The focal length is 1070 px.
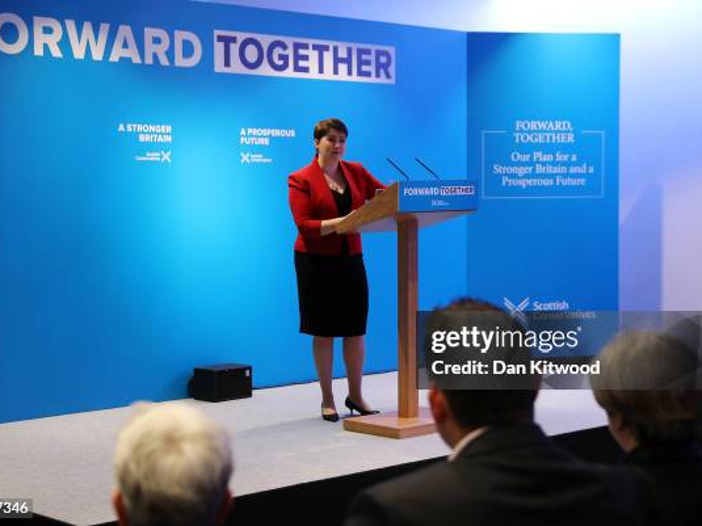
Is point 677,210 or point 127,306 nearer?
point 127,306

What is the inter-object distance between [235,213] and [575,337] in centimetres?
268

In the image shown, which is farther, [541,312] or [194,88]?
[541,312]

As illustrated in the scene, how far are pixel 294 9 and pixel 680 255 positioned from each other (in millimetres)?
3491

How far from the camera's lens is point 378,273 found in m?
7.32

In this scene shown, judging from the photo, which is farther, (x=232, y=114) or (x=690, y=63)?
(x=690, y=63)

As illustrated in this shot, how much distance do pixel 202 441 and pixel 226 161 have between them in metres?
5.12

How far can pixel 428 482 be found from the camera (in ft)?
5.34

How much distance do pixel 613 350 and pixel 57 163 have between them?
4.48m

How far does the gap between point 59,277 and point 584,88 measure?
391 cm

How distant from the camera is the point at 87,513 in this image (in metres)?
3.94

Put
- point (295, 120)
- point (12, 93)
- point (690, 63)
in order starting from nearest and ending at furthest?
point (12, 93), point (295, 120), point (690, 63)

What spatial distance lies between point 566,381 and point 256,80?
8.93 ft

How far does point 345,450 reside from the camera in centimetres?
502

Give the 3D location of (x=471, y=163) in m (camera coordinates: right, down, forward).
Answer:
(0.85, -0.71, 7.60)

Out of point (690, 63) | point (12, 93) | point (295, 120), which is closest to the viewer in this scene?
point (12, 93)

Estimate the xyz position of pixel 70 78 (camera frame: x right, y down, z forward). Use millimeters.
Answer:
(-1557, -1026, 5939)

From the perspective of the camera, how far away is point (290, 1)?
7279 mm

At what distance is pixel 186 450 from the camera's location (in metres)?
1.58

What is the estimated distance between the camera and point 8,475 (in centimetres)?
464

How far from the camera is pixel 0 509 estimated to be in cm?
362

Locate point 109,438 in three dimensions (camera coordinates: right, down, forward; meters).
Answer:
(-1.21, 0.88, 5.39)

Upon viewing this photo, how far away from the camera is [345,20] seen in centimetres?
704
